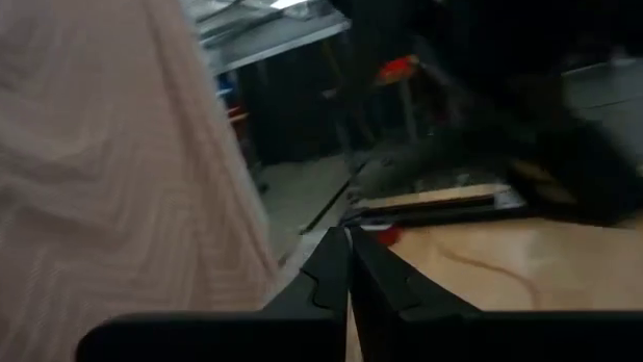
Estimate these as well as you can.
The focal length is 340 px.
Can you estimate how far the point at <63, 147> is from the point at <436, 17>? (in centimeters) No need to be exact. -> The distance is about 94 centimeters.
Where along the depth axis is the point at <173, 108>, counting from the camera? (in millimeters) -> The camera is 1138 millimeters from the point at <173, 108>.
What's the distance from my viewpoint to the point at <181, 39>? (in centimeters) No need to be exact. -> Somewhere near 123 centimeters.
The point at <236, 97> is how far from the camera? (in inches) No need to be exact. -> Around 209 inches.
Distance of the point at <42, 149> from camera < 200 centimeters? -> Yes
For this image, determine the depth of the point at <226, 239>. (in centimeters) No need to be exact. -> Estimated at 123 centimeters.
